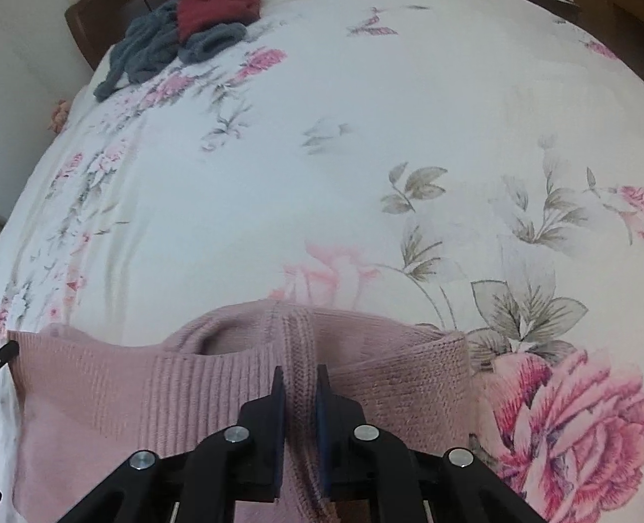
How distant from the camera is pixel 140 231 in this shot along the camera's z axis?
1.005ft

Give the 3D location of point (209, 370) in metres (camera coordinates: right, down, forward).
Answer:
(-0.065, 0.062, 0.161)

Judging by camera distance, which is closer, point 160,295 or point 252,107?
point 160,295

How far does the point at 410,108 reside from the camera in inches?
9.47

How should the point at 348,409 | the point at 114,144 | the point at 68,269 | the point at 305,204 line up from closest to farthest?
the point at 348,409 → the point at 305,204 → the point at 68,269 → the point at 114,144

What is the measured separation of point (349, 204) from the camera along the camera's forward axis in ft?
0.685

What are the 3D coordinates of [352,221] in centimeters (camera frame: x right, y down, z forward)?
(2.0, -2.7, 20.1)

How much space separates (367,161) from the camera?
0.729ft

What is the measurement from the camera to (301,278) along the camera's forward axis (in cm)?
19.6

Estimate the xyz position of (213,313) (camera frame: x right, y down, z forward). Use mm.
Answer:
(-69, 32, 186)

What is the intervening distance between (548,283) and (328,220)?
14.7cm

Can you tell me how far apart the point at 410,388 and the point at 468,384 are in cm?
2.6

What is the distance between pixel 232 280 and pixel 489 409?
0.186 meters

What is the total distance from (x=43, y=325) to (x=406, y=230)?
18.26 inches

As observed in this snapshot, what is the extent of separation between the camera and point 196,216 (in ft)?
0.913

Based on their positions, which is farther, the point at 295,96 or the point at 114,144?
the point at 114,144

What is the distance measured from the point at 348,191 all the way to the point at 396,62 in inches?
8.38

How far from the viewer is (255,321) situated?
0.176 metres

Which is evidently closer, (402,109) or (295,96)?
(402,109)

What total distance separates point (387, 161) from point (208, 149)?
0.756 feet

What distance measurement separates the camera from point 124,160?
421 mm

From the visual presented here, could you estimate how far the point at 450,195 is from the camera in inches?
7.27

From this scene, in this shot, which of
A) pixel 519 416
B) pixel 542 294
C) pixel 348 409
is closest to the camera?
pixel 348 409
